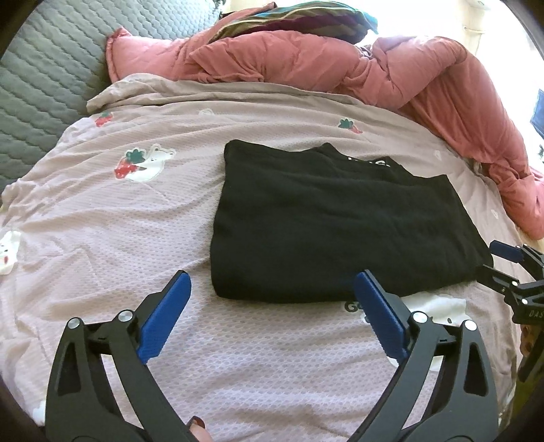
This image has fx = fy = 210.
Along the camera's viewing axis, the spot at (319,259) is 16.6 centimeters out.
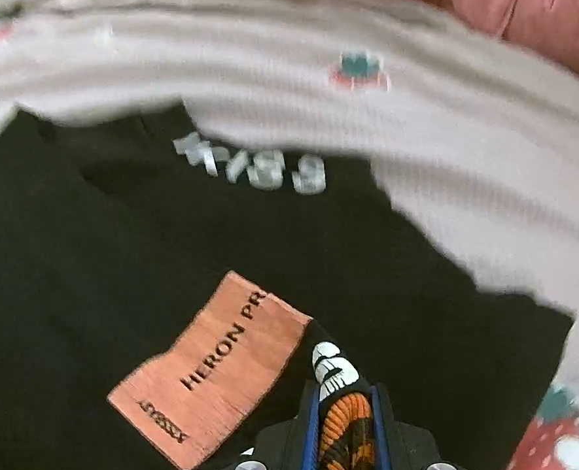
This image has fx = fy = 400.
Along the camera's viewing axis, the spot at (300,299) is 16.7 centimeters out.
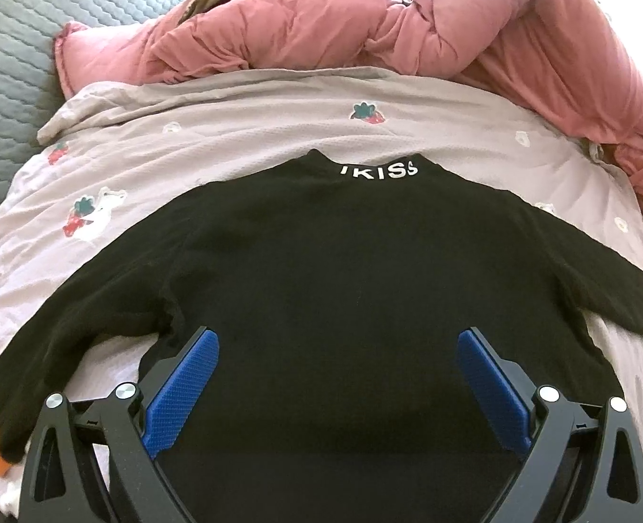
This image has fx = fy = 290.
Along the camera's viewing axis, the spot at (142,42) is 44.7 centimeters out.
